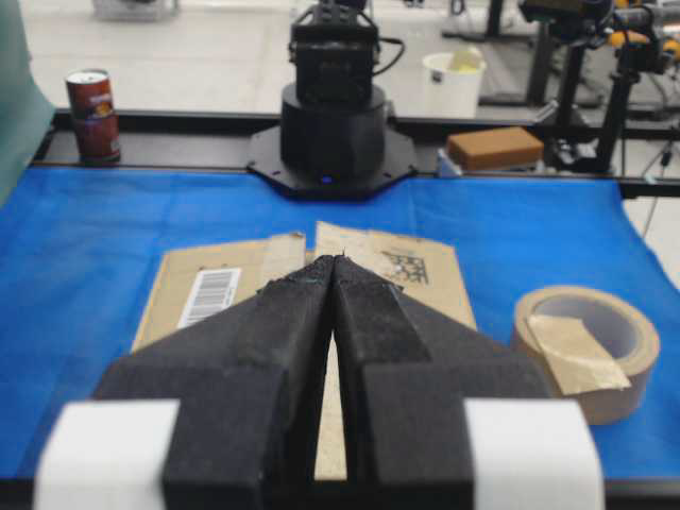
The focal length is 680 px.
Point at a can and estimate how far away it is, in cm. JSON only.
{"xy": [94, 112], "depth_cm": 81.3}
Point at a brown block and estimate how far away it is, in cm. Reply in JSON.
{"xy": [494, 147], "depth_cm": 82.4}
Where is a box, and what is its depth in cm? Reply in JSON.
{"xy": [203, 288], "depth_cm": 43.4}
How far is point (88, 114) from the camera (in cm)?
81.2
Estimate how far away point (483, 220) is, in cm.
72.3
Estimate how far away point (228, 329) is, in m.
0.09
